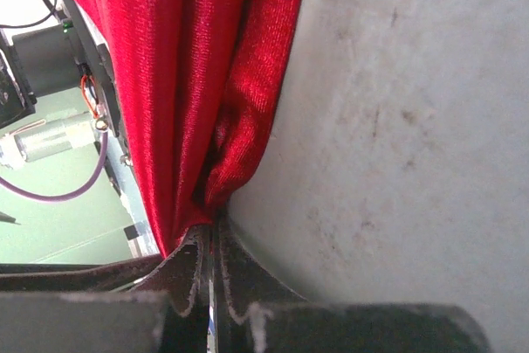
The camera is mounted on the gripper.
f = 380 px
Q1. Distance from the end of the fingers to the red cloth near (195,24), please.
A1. Close to 87 mm.

